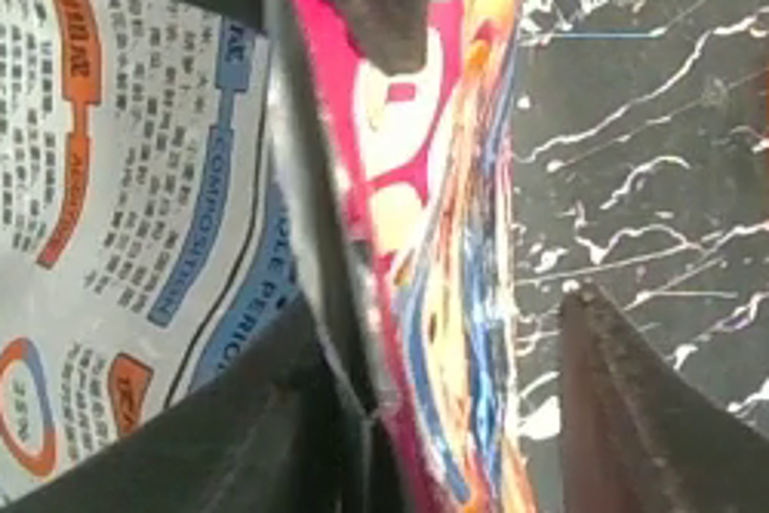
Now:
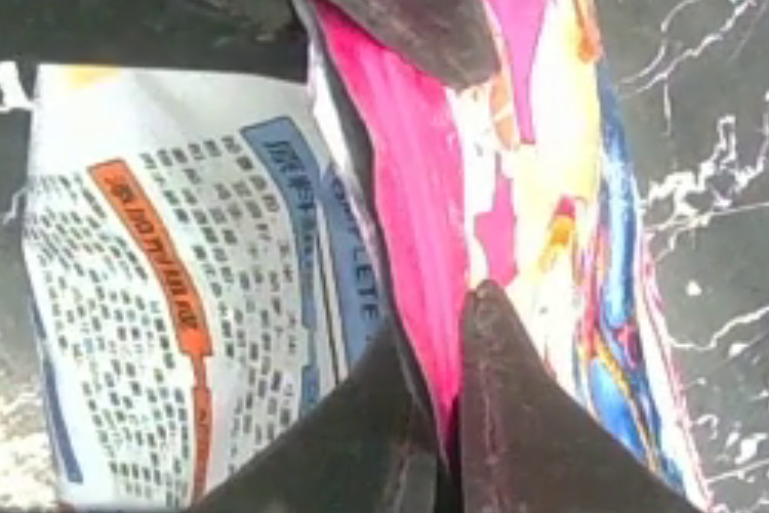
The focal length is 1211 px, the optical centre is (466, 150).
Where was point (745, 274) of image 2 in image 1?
[574, 98]
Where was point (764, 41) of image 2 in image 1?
out of view
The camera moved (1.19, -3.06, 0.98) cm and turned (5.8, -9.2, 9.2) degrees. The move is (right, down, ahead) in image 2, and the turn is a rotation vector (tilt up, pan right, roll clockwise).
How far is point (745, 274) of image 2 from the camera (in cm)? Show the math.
Same point in image 1: (574, 98)
Lens distortion: small
Without the rotation = (574, 98) rotated by (-5.8, 9.2, -9.2) degrees = (774, 188)
Disparity in y = 188 - 274 = -86 px
Pixels from centre = 188 - 150 = 38 px
Depth = (focal length · move down - pixels from centre · move ahead) / disparity = (1211 · (-3.06) - 38 · 0.98) / (-86) = (-3705.66 - 37.24) / (-86) = -3742.9 / (-86) = 43.5 cm
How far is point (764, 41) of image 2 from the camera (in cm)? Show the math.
Same point in image 1: out of view, so can't triangulate
Depth by eye ≈ 43.3 cm
